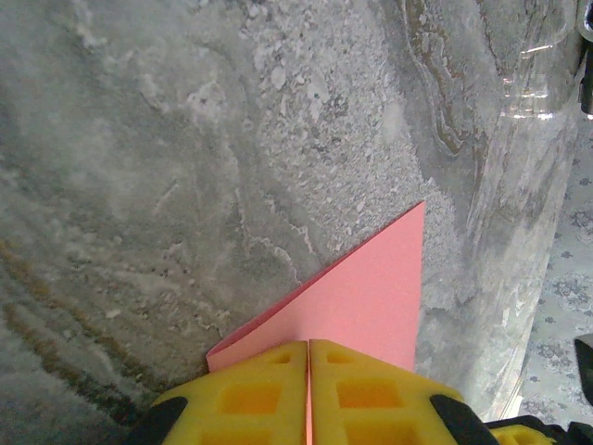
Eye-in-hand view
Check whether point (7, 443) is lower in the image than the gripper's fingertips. Yes.
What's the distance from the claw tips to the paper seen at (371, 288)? 3.7 centimetres.
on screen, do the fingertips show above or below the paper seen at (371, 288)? Below.
